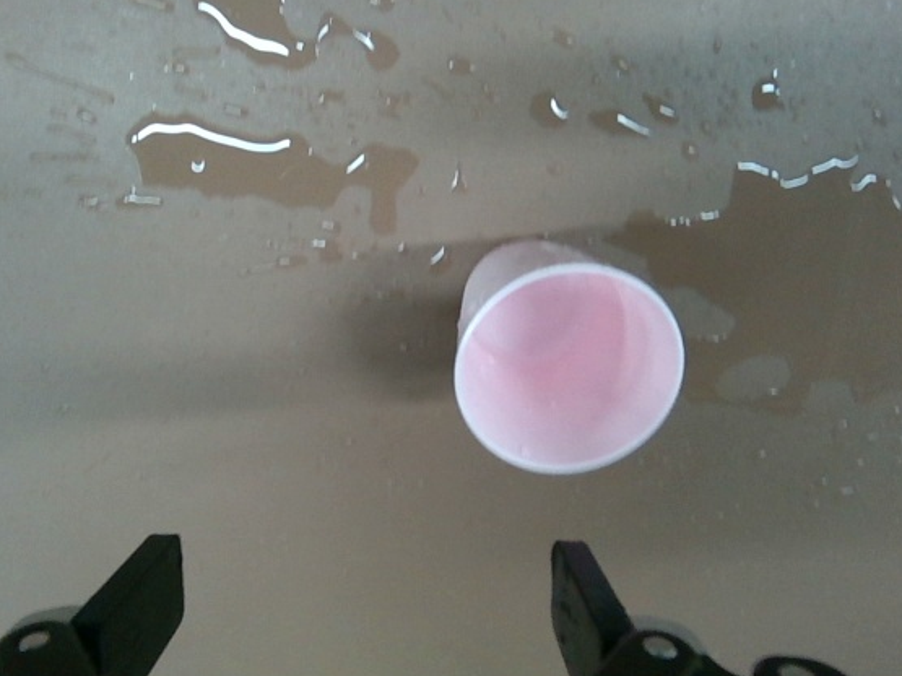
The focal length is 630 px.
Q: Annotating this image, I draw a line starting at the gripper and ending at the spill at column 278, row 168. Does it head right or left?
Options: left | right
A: left
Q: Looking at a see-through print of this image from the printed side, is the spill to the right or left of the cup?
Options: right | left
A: left
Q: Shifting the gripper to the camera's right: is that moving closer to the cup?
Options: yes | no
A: yes
